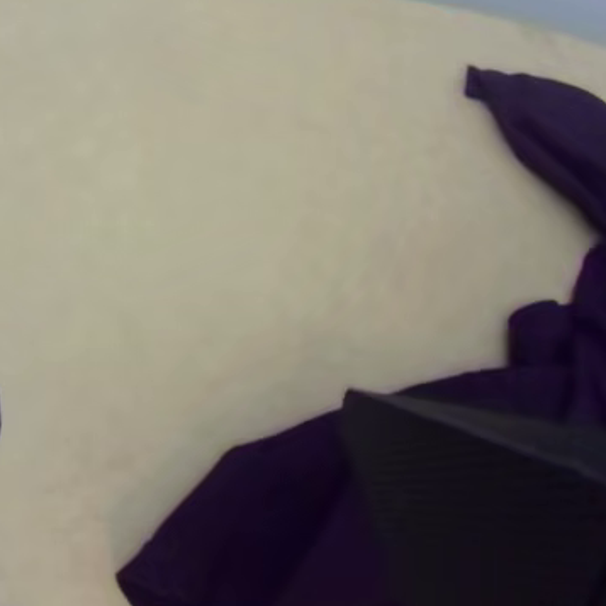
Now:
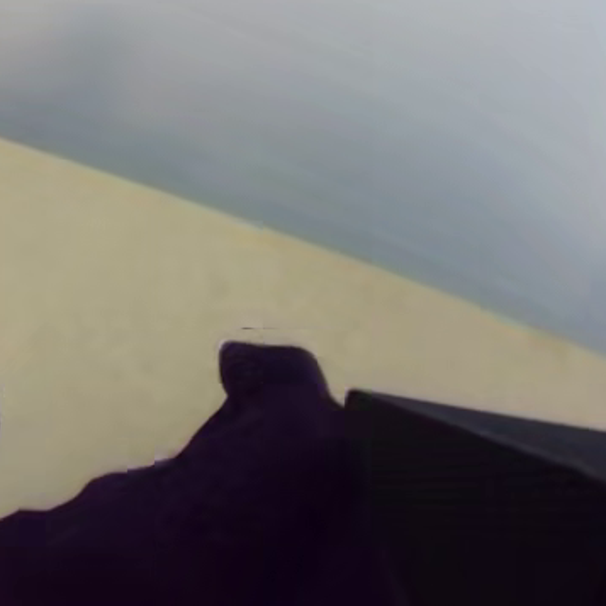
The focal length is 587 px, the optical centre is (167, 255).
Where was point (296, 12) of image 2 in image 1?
out of view
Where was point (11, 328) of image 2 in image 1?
[69, 101]
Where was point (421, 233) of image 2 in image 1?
out of view
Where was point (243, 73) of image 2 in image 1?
out of view
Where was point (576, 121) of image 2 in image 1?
out of view
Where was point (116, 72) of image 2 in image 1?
out of view
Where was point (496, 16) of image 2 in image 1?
out of view
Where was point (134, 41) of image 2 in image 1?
out of view
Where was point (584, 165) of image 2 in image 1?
out of view
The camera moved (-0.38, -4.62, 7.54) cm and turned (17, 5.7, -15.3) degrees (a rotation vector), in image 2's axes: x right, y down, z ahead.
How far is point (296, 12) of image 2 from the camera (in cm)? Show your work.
In image 1: out of view, so can't triangulate
Depth by eye ≈ 41.6 cm
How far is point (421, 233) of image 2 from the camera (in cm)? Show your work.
In image 1: out of view, so can't triangulate
Depth by eye ≈ 52.4 cm
